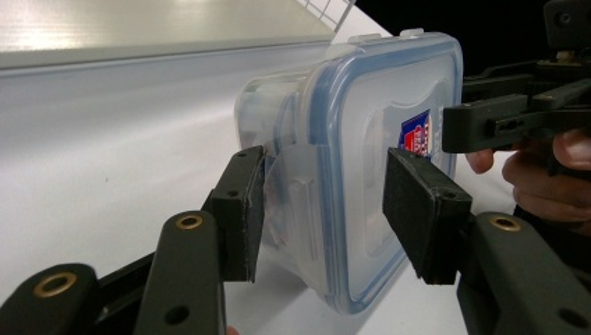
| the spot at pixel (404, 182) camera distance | 8.4 centimetres. |
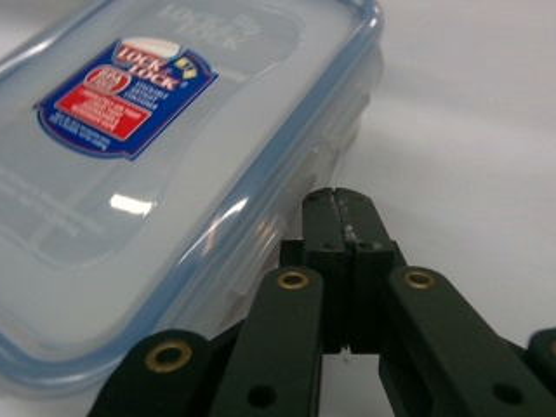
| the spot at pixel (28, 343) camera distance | 10.3 centimetres. |
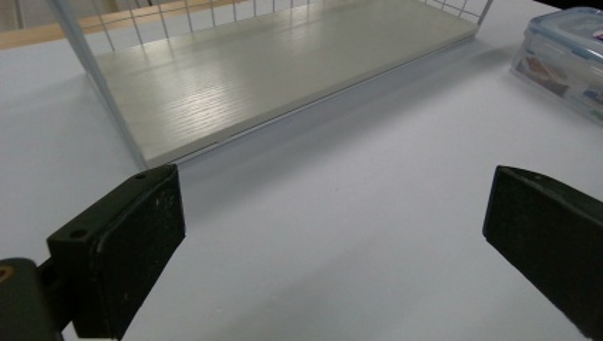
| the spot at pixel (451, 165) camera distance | 22.9 centimetres. |
